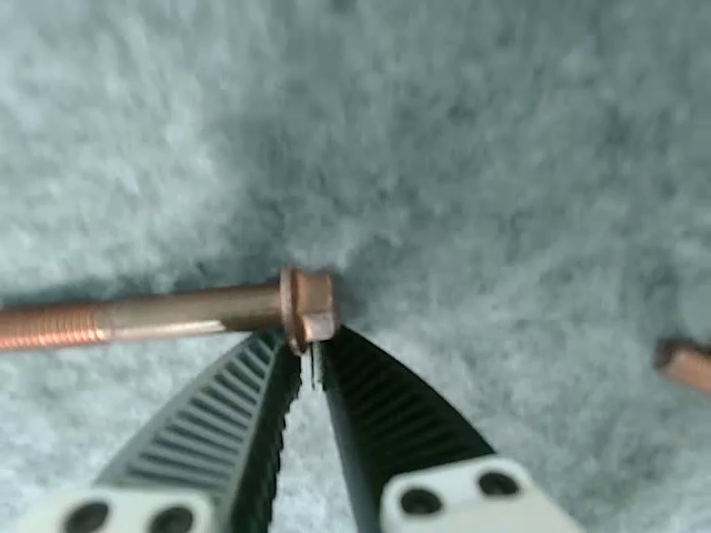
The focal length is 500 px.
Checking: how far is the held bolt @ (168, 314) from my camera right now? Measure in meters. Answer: 0.114m
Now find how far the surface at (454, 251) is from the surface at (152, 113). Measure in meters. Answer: 0.069m
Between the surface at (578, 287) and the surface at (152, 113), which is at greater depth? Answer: The surface at (578, 287)
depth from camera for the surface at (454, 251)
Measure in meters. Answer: 0.115m
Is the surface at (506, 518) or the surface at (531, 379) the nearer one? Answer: The surface at (506, 518)
